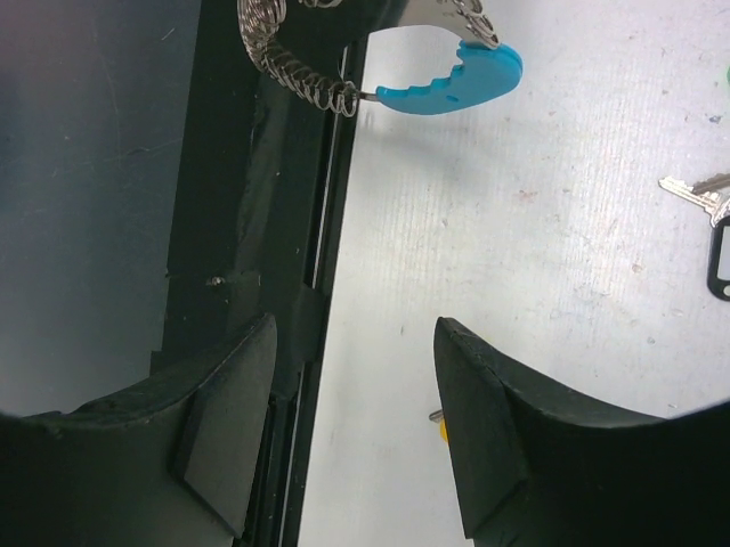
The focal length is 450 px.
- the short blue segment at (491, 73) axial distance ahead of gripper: 0.131 meters
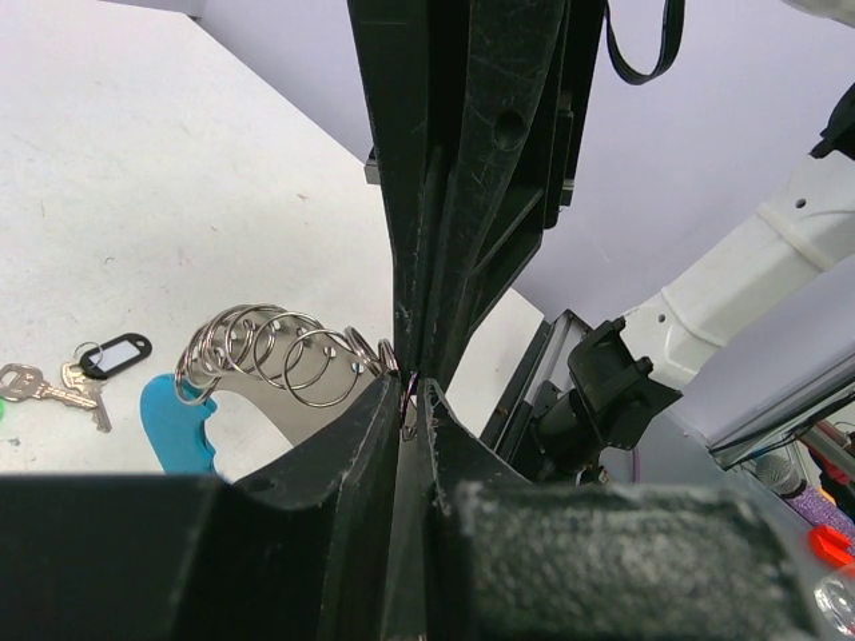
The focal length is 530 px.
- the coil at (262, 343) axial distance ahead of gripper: 0.011 meters
